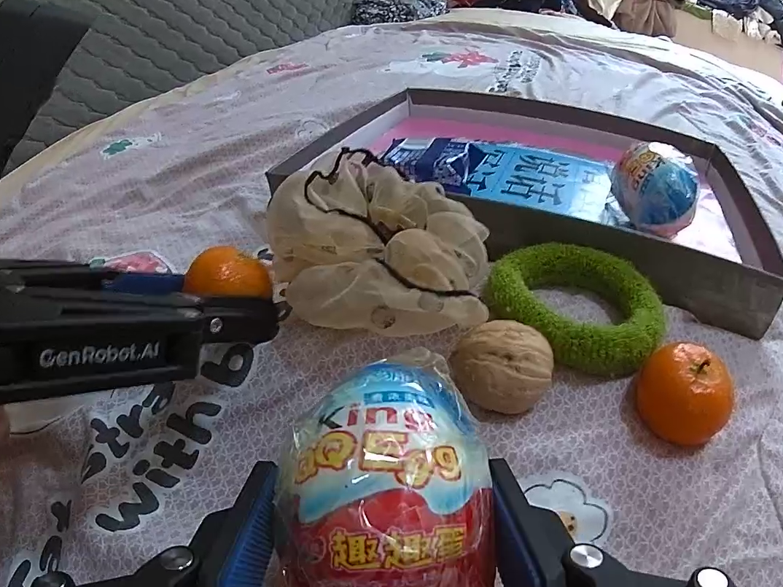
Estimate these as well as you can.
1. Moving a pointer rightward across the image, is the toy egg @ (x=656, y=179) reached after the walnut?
yes
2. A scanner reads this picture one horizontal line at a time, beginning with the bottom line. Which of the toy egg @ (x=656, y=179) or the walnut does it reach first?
the walnut
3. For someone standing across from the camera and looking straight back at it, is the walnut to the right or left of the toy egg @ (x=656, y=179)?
right
